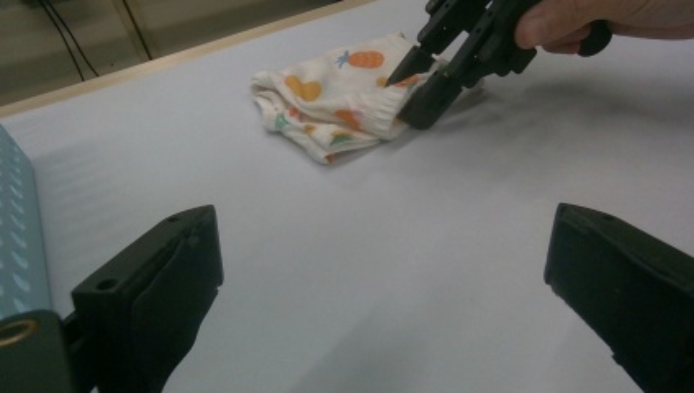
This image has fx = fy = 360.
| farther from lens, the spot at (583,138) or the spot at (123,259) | spot at (583,138) |
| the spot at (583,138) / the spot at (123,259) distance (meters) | 0.261 |
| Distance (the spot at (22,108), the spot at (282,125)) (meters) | 0.318 |
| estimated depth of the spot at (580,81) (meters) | 0.285 |
